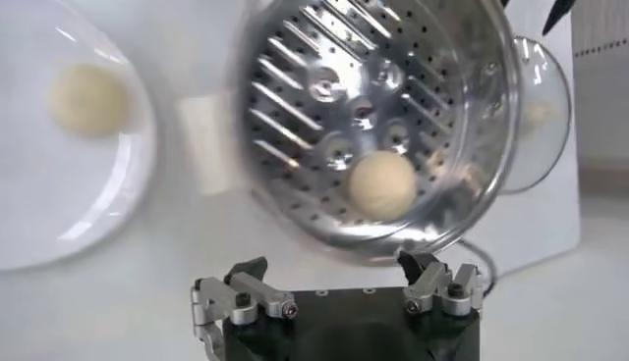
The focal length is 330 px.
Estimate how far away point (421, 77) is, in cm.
37.5
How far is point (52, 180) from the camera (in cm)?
39.3
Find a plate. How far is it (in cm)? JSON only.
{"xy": [59, 221], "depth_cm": 39.9}
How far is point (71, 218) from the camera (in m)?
0.402
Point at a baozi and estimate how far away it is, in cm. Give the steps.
Pixel: (382, 183)
Opposite edges: (343, 185), (417, 185)
Apparent size = 417 - 343 = 74 px
True size ≈ 8.0 cm
Depth = focal length · true size / apparent size = 330 · 8.0 / 74 = 35.7 cm
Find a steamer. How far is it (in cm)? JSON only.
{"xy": [481, 148], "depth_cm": 37.6}
